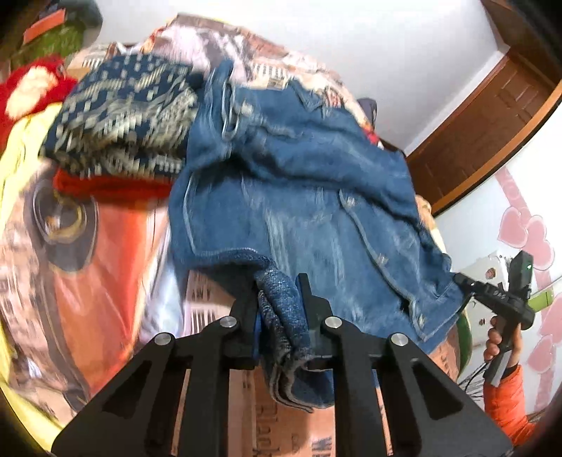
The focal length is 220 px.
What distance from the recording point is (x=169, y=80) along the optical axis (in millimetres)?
195

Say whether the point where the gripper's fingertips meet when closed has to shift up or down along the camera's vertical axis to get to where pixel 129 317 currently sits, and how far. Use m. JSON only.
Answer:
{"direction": "down", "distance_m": 0.049}

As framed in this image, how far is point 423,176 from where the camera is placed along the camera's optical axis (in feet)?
5.897

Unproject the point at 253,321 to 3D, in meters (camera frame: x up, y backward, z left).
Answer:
(-0.037, -0.079, 0.011)

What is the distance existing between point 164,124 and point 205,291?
161mm

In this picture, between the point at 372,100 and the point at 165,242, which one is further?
the point at 372,100

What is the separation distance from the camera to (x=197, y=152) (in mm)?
174

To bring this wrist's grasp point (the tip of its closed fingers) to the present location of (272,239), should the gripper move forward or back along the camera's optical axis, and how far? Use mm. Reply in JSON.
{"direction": "forward", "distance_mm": 59}

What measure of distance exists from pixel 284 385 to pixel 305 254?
12.8cm

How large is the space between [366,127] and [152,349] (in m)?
0.732

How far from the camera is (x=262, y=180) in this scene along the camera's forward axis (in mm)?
235

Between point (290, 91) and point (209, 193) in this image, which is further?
point (290, 91)

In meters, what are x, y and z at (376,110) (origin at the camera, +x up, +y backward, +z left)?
(0.907, -1.389, -0.734)

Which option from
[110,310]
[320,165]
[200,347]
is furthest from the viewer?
[320,165]

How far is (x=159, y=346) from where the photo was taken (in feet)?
0.189

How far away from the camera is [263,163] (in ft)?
0.761

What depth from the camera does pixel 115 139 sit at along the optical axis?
13.1 cm

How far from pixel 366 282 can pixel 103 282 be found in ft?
0.864

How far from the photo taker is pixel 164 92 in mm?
192

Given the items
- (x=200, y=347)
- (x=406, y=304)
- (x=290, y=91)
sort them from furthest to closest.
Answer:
(x=290, y=91) > (x=406, y=304) > (x=200, y=347)

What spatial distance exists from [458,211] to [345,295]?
129.1 centimetres

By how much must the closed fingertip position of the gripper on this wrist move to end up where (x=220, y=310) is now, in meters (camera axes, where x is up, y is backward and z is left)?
(-0.041, -0.050, 0.055)

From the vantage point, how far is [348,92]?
65.7cm

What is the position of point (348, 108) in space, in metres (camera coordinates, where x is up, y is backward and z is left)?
(0.372, -0.585, -0.212)

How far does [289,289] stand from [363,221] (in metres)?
0.213

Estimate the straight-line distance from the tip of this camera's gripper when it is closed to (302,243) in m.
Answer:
0.076

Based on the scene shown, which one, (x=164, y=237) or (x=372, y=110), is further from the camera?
(x=372, y=110)
